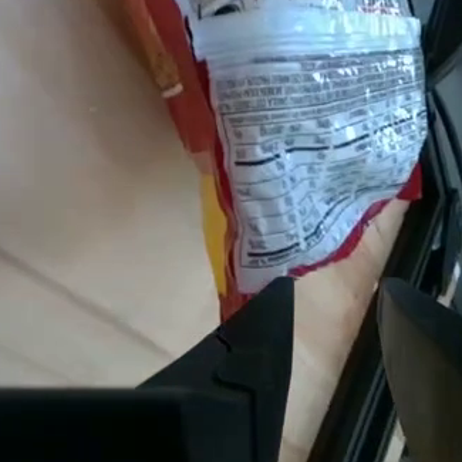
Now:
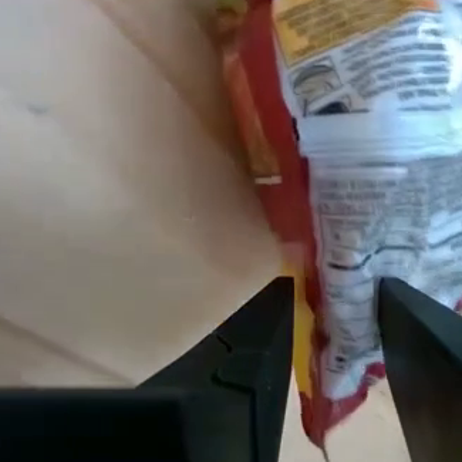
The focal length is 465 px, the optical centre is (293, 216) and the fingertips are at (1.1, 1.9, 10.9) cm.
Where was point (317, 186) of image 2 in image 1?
[217, 88]
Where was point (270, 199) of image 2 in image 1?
[178, 112]
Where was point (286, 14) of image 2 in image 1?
out of view
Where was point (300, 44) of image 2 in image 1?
out of view
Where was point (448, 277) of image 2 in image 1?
[353, 182]
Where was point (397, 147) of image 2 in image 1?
[288, 42]
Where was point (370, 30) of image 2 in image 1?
out of view
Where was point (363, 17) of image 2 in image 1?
out of view
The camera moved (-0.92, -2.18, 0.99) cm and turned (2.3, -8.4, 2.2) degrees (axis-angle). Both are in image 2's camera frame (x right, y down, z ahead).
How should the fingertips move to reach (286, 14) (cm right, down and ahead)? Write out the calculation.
Match in image 1: out of view, so can't triangulate
Depth by eye ≈ 9.3 cm
Right of the camera = (x − centre x) × depth / focal length = (286 − 293) × 9.3 / 465 = -0.1 cm
Down from the camera = (y − centre y) × depth / focal length = (14 − 216) × 9.3 / 465 = -4.0 cm
Offset = (right, down, depth) − fingertips = (-0.1, -4.0, 9.3) − (1.1, 1.9, 10.9) = (-1.2, -5.9, -1.6) cm
Between the fingers? no
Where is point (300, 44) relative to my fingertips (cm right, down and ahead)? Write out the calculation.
Match in image 1: out of view, so can't triangulate
Depth by eye ≈ 9.3 cm
Right of the camera = (x − centre x) × depth / focal length = (300 − 293) × 9.3 / 465 = 0.1 cm
Down from the camera = (y − centre y) × depth / focal length = (44 − 216) × 9.3 / 465 = -3.4 cm
Offset = (right, down, depth) − fingertips = (0.1, -3.4, 9.3) − (1.1, 1.9, 10.9) = (-1.0, -5.3, -1.6) cm
Between the fingers? no
